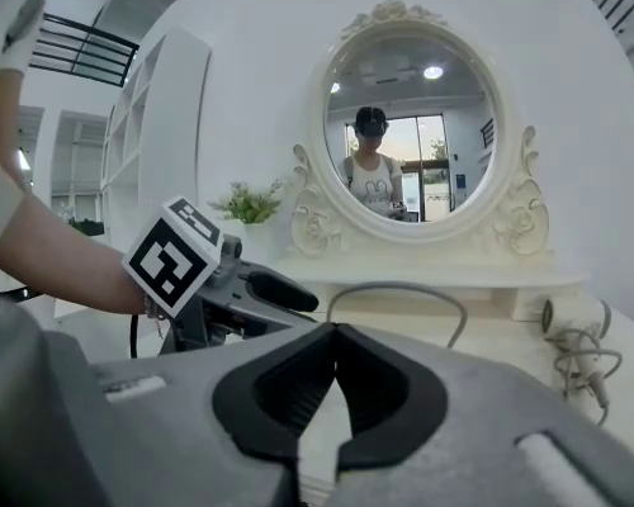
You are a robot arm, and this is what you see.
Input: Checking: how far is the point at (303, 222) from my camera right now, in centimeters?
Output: The camera is 51.9 centimeters from the point at (303, 222).
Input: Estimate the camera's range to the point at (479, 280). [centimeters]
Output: It's about 27.7 centimeters away.
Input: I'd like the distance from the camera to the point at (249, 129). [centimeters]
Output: 57.5 centimeters from the camera.
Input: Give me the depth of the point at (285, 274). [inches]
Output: That's 17.5 inches.
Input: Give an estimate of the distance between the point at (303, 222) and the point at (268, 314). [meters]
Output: Roughly 0.371 meters.
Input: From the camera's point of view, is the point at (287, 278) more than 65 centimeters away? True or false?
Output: false
